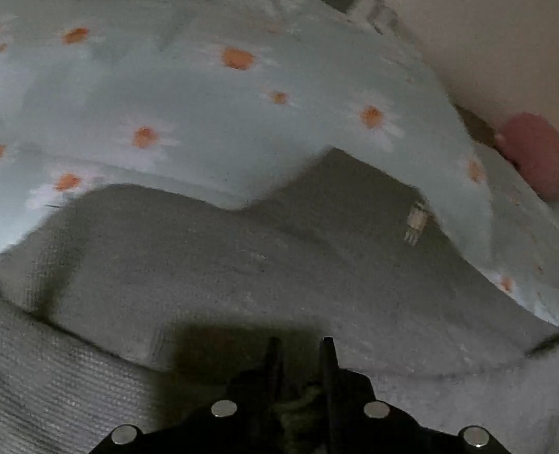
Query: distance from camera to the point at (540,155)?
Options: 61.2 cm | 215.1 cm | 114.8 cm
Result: 61.2 cm
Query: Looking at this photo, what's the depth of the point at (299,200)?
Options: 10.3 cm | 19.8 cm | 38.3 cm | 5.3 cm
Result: 19.8 cm
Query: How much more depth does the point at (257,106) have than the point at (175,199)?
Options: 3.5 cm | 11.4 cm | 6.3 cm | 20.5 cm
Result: 6.3 cm
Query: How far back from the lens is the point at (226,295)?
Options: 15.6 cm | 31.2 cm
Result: 15.6 cm
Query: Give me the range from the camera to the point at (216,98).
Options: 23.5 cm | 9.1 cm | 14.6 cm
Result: 23.5 cm
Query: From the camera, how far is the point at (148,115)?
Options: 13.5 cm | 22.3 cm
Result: 22.3 cm
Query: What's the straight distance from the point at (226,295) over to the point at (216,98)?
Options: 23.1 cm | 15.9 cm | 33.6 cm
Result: 15.9 cm
